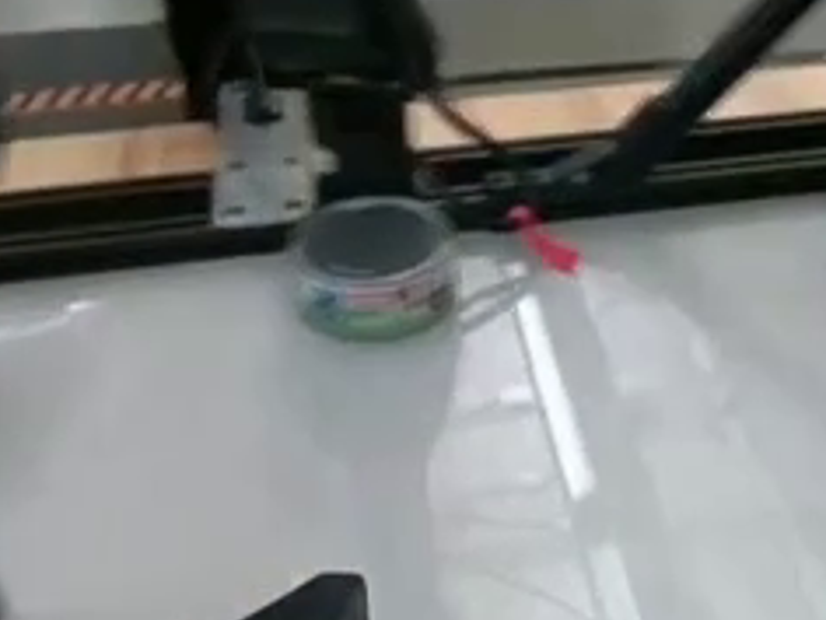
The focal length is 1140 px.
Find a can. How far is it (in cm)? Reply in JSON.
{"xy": [372, 250], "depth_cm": 57.6}
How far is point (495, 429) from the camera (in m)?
0.507
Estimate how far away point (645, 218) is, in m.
0.649
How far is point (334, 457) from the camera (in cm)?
49.2
